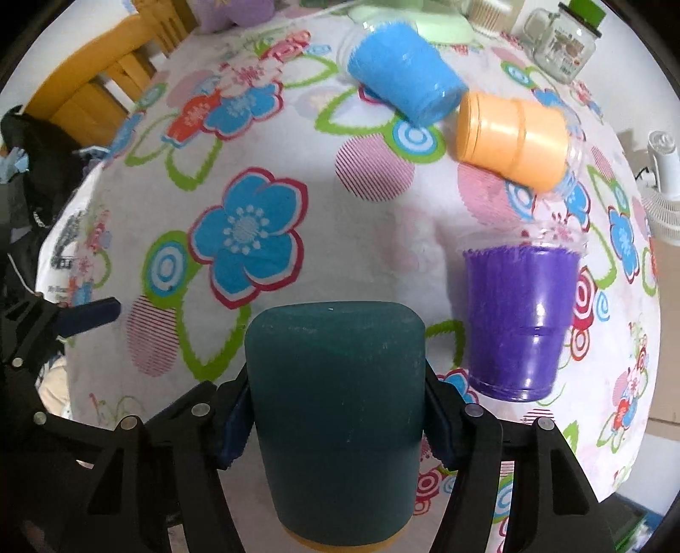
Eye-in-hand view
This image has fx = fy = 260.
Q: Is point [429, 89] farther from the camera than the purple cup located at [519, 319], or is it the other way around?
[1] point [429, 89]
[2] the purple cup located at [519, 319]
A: 1
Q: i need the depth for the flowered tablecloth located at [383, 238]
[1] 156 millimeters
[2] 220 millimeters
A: 1
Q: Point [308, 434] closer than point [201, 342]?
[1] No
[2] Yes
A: 2
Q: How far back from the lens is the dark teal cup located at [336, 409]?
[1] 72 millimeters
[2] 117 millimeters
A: 1
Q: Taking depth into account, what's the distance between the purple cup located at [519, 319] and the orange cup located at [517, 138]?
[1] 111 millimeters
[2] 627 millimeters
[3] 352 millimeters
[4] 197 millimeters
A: 1
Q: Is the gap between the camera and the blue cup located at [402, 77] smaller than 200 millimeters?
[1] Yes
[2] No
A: 1
